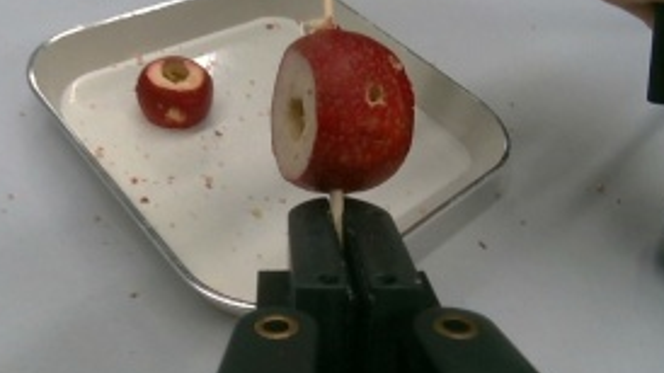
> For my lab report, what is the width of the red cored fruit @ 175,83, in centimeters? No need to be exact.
3 cm
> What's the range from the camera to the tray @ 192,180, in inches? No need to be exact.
8 in
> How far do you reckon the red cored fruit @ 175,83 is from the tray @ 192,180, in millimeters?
38 mm
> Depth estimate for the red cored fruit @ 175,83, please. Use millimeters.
198 mm
